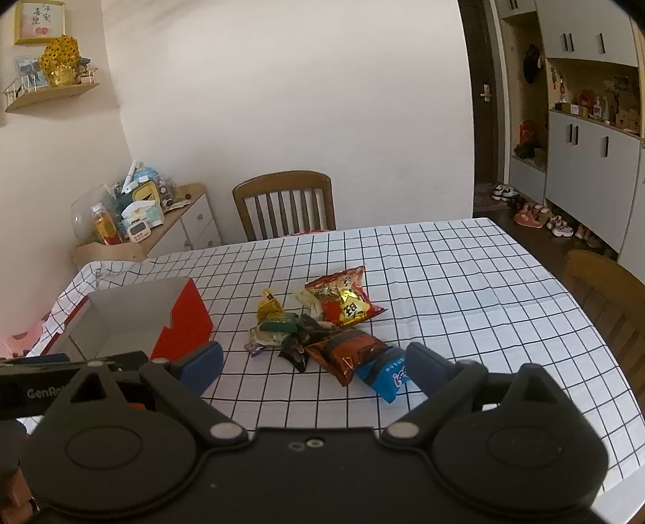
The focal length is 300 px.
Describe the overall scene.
A black gripper reaches over a dining table in a home, where a pile of colourful packets sits beside an open box. Wooden chairs stand around the table, and a small cabinet with assorted items is against the pale wall. In the background there are white cupboards, a dark door and several shoes on the floor.
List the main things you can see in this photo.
Table, snack packets, open box, chairs, cabinets, shoes, wall shelf, door, black gripper
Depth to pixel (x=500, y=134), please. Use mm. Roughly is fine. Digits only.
2357
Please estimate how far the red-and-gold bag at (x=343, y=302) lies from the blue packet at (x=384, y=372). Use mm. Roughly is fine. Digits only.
135
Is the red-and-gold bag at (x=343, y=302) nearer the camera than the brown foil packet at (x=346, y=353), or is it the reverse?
brown foil packet
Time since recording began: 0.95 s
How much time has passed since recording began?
0.95 s have passed since recording began.
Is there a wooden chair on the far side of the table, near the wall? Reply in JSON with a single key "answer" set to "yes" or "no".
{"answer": "yes"}
